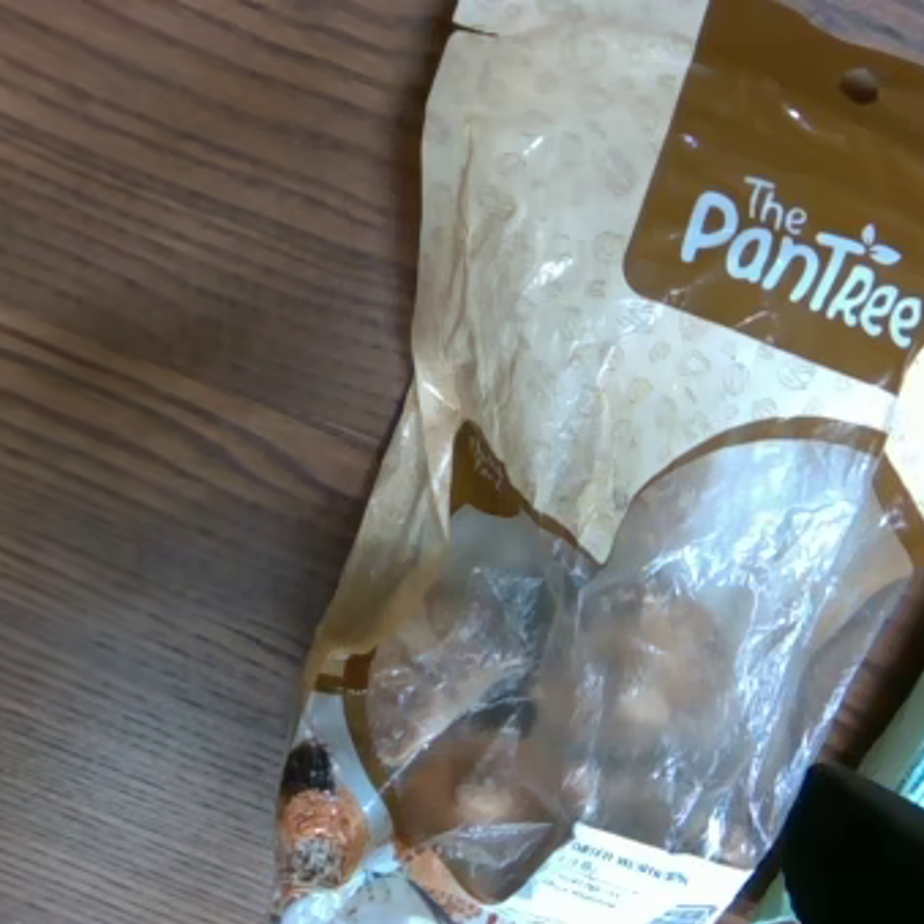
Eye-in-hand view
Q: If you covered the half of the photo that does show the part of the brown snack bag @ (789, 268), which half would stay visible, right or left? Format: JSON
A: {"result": "left"}
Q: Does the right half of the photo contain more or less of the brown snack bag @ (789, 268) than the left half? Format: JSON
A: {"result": "more"}
